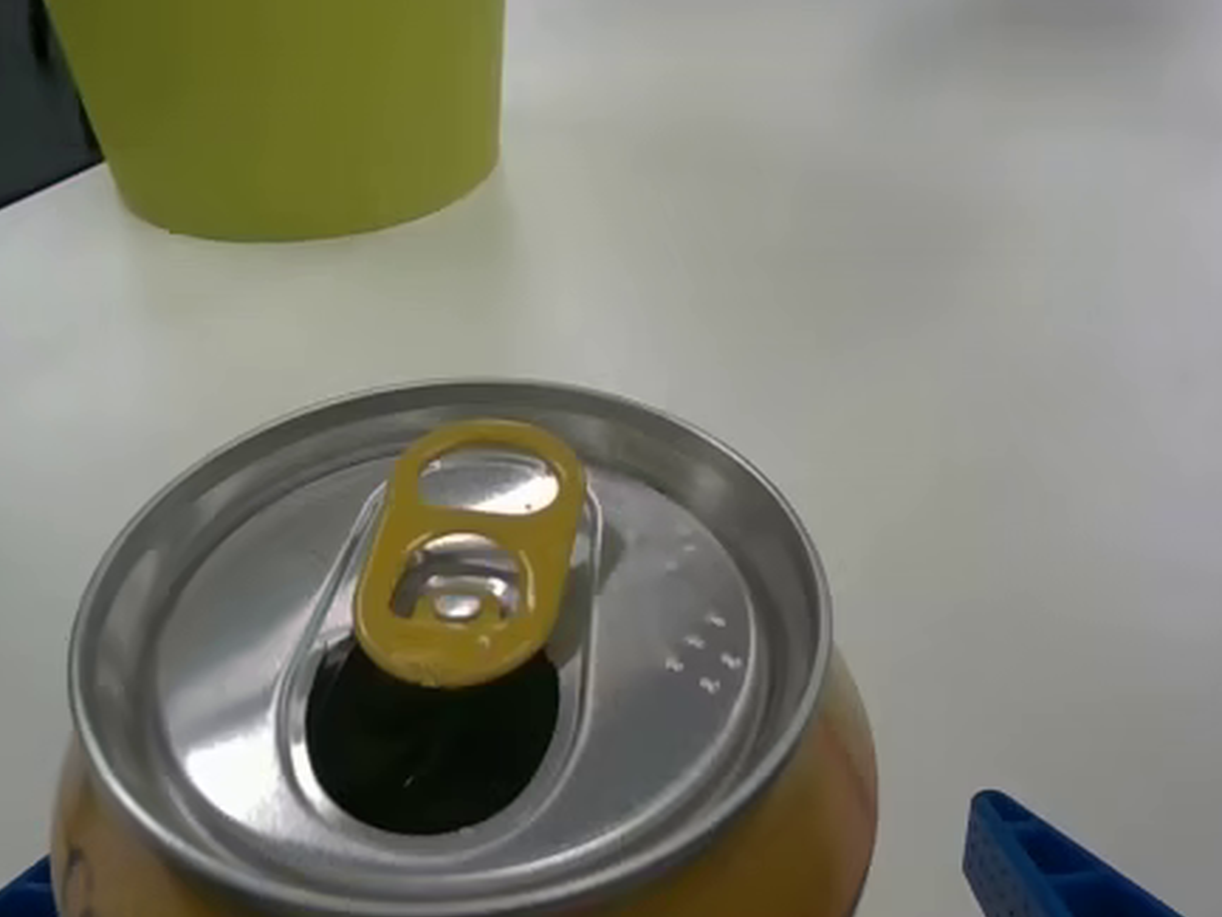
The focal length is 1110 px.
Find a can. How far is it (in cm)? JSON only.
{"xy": [498, 873], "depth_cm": 6.7}
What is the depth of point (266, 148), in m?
0.391
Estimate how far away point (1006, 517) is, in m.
0.280
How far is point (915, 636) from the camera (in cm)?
24.8
